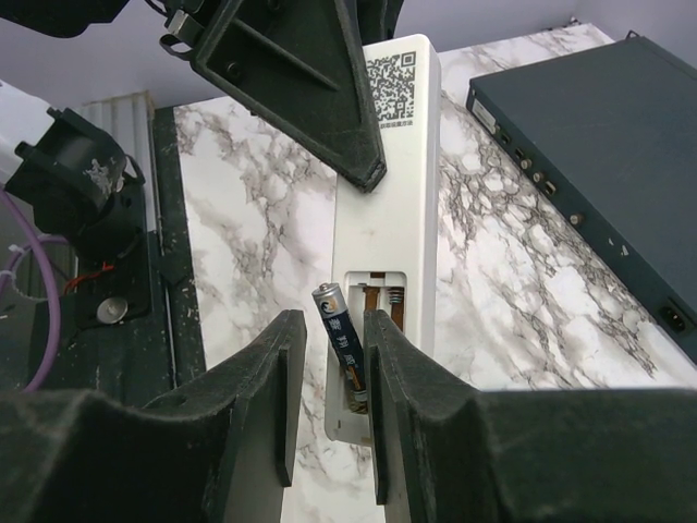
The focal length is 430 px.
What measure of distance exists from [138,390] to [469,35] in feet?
2.380

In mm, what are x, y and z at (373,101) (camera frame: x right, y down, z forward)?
(8, -59, 155)

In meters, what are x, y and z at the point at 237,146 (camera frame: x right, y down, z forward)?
(-0.150, -0.155, 0.563)

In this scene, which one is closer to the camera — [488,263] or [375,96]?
[375,96]

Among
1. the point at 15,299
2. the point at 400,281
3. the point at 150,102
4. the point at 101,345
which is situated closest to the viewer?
the point at 400,281

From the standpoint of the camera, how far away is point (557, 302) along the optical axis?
0.417 meters

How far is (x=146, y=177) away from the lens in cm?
53.7

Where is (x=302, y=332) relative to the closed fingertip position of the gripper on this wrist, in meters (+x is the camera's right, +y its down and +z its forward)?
(-0.010, 0.003, -0.009)

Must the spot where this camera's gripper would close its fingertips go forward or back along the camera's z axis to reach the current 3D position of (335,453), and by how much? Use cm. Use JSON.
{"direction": "forward", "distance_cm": 19.5}

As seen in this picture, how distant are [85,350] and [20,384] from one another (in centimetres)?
5.8

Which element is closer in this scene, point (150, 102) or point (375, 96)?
point (375, 96)

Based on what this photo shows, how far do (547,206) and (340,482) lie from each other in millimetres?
367

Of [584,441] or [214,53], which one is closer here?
[584,441]

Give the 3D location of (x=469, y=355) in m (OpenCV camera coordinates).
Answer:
(0.108, 0.084, 0.388)

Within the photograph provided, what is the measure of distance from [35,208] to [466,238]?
41.1cm

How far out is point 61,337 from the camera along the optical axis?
1.335 ft

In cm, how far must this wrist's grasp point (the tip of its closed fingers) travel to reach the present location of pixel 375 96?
8.3

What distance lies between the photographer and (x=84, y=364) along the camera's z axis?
1.279ft

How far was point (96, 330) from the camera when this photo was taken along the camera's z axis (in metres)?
0.411

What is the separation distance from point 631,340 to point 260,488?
1.374ft

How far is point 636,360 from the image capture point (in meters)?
0.381

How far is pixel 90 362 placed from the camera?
0.391 meters

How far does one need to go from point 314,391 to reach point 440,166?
31.5 cm

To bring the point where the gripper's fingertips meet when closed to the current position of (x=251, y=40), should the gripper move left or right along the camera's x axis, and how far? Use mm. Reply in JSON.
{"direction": "left", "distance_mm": 33}

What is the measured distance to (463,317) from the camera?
41.0 centimetres

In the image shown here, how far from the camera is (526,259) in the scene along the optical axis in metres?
0.447

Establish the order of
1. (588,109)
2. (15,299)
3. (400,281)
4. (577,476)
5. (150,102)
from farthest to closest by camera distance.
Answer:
(150,102), (588,109), (15,299), (400,281), (577,476)
